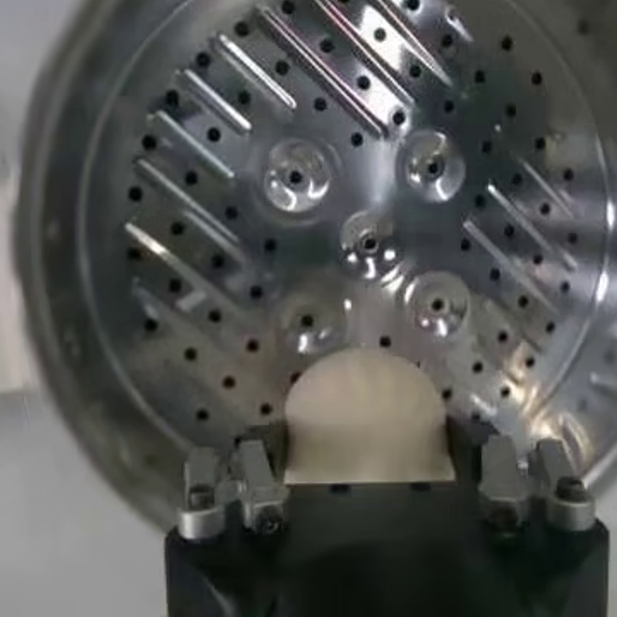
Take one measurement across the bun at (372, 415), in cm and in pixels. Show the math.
Real span ~ 6.5 cm
Edges: (287, 417), (447, 414)
Apparent span = sqrt((447 - 287)**2 + (417 - 414)**2) = 160 px
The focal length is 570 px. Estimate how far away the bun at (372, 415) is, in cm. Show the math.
Depth = focal length * real span / apparent span = 570 * 6.5 / 160 = 23.2 cm
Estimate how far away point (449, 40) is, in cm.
28.6
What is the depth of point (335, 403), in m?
0.225
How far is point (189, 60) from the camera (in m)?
0.261
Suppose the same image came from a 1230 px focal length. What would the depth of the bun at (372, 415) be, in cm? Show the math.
Depth = focal length * real span / apparent span = 1230 * 6.5 / 160 = 50.0 cm
